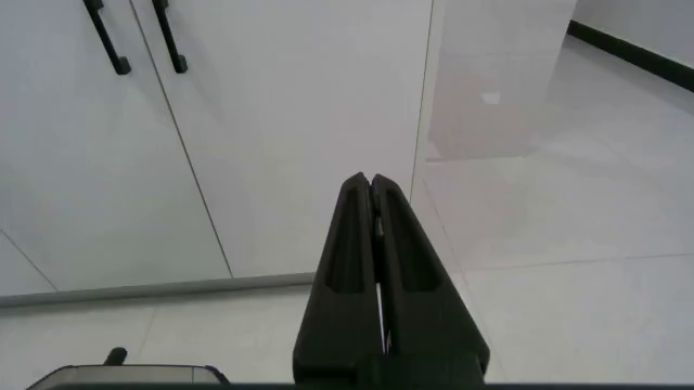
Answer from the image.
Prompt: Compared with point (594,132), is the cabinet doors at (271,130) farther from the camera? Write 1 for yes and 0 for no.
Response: 0

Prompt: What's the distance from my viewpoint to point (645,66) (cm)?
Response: 163.7 cm or so.

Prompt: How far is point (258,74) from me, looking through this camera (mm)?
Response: 508 mm.

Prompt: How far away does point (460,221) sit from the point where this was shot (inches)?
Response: Looks like 39.9 in.

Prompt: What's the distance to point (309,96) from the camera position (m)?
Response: Approximately 0.536 m.

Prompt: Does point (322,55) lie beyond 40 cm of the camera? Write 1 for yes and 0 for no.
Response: 1

